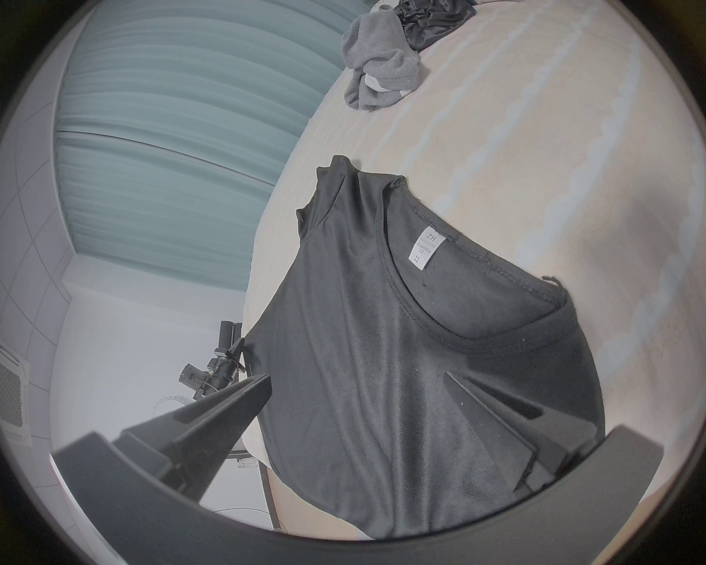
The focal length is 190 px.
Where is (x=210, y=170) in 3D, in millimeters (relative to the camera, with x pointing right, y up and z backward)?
(-1117, 879, -1151)

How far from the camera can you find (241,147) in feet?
3.578

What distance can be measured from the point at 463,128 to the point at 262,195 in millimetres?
1698

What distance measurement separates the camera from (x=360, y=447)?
0.154 meters

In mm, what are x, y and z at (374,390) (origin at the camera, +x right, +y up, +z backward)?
(20, -98, -158)

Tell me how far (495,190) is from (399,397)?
17.3 centimetres

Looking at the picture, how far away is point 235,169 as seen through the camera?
1211mm

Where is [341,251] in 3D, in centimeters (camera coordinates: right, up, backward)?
(-1.4, 4.0, -24.2)

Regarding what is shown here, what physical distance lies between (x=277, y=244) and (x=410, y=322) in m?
0.555

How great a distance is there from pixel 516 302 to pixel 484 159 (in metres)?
0.111

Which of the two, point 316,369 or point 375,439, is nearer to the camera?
point 375,439

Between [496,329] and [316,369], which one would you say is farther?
[316,369]

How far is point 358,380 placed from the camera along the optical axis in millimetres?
176

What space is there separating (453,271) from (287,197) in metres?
0.690

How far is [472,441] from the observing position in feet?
0.277

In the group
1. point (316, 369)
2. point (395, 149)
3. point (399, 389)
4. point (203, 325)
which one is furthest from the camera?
point (203, 325)

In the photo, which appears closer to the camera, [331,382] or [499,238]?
[499,238]

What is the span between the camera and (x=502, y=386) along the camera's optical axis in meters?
0.082

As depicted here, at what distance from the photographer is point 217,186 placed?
1.277m

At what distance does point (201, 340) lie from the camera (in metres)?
1.836

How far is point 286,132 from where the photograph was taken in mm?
1097

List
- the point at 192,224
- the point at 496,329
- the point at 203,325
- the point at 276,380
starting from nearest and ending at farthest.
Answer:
the point at 496,329, the point at 276,380, the point at 192,224, the point at 203,325

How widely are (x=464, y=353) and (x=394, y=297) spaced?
0.244 feet
